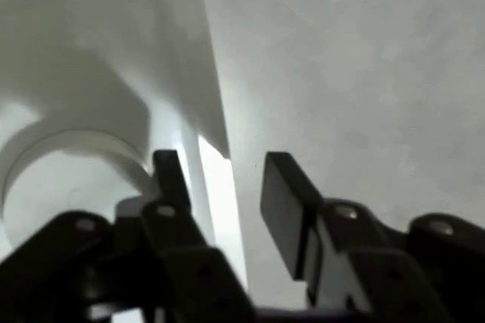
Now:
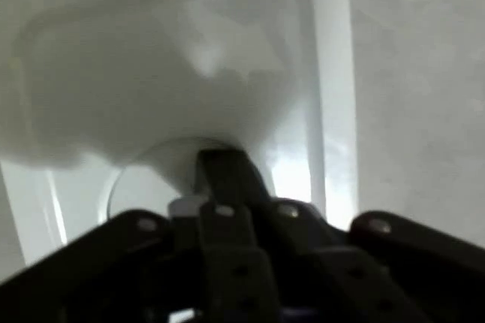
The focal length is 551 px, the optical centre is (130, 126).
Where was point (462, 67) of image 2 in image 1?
[378, 63]
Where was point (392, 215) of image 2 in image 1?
on the gripper
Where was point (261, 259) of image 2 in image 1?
on the gripper
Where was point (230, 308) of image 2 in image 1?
on the gripper
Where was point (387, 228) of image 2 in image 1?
on the gripper
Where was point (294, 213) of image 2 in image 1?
on the gripper
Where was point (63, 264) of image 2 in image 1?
on the gripper
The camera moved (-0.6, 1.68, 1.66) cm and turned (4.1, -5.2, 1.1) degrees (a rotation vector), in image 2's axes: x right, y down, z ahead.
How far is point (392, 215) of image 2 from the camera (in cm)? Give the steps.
Same point in image 1: it moves with the camera, so can't triangulate
Estimated depth ≈ 12.3 cm
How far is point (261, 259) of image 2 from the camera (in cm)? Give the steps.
Same point in image 1: it moves with the camera, so can't triangulate
Estimated depth ≈ 10.1 cm
